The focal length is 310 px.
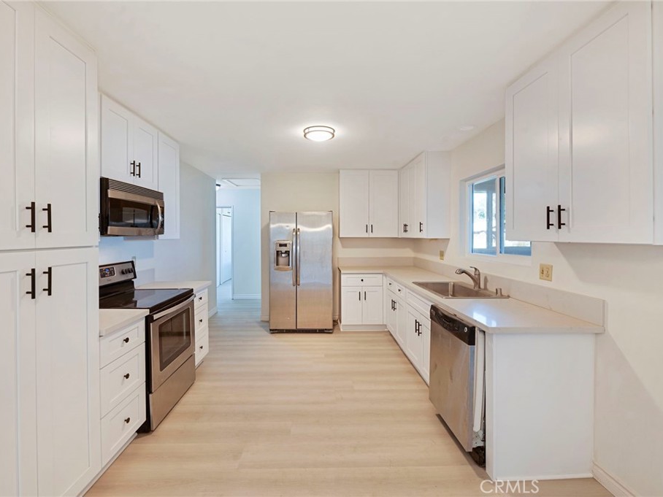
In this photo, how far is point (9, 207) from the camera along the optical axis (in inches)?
46.2

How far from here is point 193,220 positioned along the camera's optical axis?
14.9 ft

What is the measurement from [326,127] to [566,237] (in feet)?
6.68

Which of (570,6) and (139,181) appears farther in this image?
(139,181)

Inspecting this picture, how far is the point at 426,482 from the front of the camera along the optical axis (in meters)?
1.80

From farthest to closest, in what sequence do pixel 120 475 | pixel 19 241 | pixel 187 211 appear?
pixel 187 211 → pixel 120 475 → pixel 19 241

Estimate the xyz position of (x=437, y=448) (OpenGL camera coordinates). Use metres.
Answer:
(0.69, -1.31, -2.07)

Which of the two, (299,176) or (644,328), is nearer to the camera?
(644,328)

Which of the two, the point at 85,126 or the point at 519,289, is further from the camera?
the point at 519,289

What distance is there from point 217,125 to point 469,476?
3.18 meters

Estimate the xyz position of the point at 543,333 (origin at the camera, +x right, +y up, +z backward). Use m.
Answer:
(1.19, -0.48, -1.81)

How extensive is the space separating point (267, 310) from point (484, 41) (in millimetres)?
4460

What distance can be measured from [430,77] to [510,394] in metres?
1.96

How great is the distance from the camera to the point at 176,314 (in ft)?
8.07

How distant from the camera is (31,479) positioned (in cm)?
125

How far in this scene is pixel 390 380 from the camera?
302 centimetres

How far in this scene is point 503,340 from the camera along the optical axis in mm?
1804

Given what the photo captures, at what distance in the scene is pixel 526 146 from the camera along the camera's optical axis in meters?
1.94

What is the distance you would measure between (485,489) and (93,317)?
232 centimetres

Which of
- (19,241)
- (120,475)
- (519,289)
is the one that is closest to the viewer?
(19,241)

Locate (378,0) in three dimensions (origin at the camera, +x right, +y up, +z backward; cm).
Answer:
(20, 107, -136)

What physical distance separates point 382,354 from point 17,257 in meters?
3.32

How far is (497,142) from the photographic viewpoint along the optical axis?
2829 millimetres
